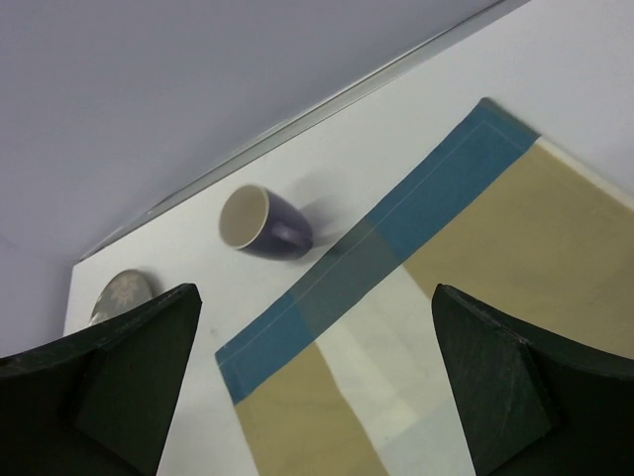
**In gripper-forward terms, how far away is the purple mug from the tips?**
Around 22.7 cm to go.

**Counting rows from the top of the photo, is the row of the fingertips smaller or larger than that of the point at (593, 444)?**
The row number is smaller for the fingertips.

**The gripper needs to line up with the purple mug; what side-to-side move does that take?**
Something like 6.3 cm left.

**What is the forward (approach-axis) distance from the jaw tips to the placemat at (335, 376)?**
Approximately 8.4 cm.

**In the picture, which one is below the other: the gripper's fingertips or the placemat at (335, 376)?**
The placemat at (335, 376) appears below the gripper's fingertips in the picture.

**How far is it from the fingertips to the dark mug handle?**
Around 28.5 cm to the dark mug handle.

